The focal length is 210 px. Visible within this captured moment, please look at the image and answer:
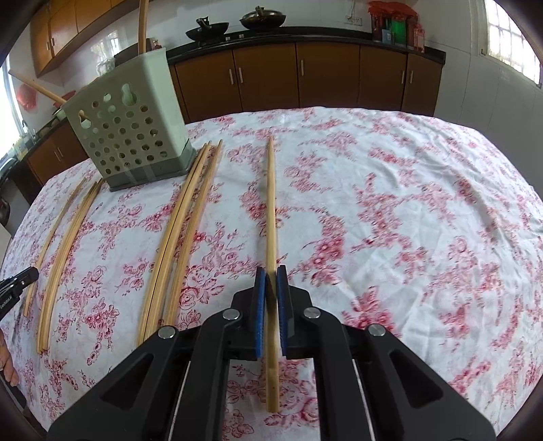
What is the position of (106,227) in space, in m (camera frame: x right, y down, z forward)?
(-0.180, 0.008, 0.177)

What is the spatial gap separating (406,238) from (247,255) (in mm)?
121

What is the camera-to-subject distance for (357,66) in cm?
98.9

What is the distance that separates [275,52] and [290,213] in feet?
4.13

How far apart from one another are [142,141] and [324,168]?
19.3 cm

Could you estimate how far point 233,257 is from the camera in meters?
0.14

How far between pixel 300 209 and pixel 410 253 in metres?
0.10

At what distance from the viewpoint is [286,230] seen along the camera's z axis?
155 mm

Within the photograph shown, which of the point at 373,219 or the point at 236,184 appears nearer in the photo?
the point at 373,219

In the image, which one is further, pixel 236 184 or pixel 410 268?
pixel 236 184

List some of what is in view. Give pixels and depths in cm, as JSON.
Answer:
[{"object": "holder", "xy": [129, 122], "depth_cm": 15.9}]

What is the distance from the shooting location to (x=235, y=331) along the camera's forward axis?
0.07 metres

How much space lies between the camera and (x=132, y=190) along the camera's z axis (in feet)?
0.70

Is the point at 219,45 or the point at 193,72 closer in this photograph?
the point at 219,45

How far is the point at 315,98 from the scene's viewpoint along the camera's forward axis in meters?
1.19

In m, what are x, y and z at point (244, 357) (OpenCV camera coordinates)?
(-0.010, 0.050, 0.064)

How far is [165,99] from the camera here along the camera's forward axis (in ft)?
0.53

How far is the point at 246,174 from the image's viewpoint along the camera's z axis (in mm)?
206
